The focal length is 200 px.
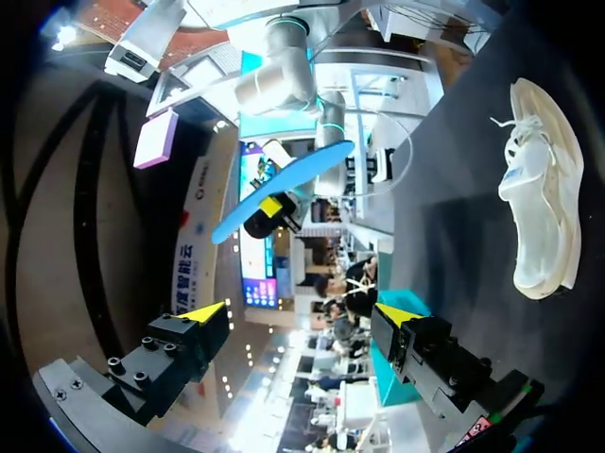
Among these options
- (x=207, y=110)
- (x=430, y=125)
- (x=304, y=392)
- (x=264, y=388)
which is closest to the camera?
(x=430, y=125)

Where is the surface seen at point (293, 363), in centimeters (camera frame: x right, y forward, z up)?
(-24.5, 562.1, -442.9)

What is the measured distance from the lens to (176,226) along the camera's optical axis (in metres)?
4.979

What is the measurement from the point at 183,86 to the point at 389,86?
10.506 ft

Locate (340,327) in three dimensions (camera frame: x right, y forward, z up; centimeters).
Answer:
(58.9, 267.1, -143.0)

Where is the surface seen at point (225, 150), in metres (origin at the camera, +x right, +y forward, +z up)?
(-2.123, 5.035, 2.277)

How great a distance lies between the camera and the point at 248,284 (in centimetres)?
667.5

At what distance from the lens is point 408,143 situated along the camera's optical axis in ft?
2.266

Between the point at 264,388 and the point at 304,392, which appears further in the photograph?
the point at 264,388

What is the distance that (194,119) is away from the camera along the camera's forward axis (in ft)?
12.527

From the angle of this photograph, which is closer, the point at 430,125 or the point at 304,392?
the point at 430,125

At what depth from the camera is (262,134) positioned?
1467mm

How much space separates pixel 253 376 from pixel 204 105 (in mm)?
8219

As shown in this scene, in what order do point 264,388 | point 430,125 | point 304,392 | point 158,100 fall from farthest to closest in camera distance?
point 264,388 → point 304,392 → point 158,100 → point 430,125

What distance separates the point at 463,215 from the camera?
0.367 metres

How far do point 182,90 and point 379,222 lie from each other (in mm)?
4329

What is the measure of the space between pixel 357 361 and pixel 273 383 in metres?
3.315

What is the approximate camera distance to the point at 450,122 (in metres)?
0.359

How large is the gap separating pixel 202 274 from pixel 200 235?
1.081 metres

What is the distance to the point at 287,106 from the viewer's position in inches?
15.46

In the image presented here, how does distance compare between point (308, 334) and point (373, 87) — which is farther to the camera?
point (308, 334)

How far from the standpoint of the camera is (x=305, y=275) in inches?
249.02

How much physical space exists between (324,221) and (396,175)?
5.201 meters
